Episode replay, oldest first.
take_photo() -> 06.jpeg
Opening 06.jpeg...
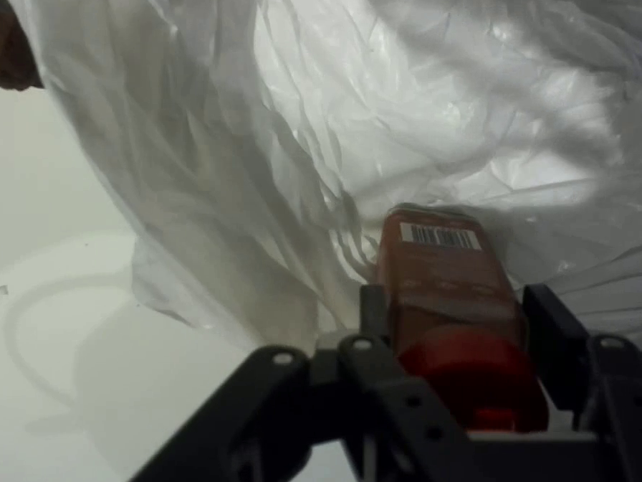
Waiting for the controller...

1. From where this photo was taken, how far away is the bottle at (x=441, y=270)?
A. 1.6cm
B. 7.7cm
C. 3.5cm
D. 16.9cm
D
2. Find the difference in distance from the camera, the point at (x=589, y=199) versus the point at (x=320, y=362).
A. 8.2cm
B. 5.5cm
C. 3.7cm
A
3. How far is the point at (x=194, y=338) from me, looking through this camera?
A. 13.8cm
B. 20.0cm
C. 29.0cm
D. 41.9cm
C
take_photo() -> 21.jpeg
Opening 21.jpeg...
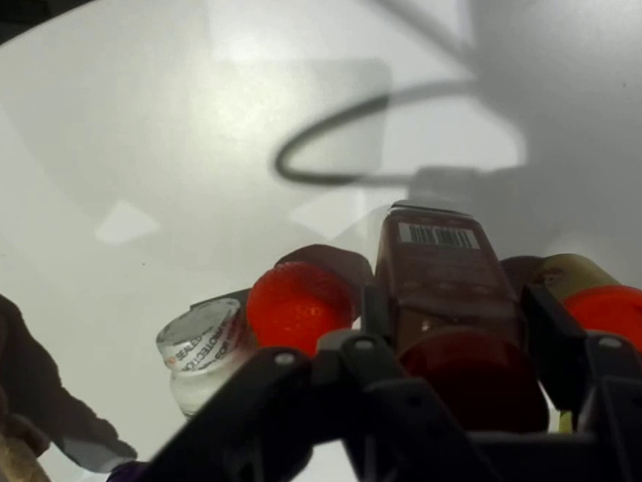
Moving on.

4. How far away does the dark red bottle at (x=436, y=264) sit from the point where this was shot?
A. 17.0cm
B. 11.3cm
A
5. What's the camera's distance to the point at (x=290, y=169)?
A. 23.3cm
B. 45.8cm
A
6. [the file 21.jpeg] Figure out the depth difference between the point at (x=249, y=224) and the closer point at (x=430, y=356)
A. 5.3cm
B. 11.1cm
B
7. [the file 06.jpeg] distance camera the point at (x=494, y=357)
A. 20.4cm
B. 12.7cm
B
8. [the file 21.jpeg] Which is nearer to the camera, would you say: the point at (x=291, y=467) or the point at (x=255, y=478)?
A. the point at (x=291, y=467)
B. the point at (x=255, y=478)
B
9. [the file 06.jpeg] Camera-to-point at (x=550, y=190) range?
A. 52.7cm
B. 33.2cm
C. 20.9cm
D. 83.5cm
C
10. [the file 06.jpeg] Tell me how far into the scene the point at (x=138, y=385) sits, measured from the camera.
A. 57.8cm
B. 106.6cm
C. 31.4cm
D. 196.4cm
C
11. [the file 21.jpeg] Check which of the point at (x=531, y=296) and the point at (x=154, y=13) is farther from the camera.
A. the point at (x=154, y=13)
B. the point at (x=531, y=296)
A
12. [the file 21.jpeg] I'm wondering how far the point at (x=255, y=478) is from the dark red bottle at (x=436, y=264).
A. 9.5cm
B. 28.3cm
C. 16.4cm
A
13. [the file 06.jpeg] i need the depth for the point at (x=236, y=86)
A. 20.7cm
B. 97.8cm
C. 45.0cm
A
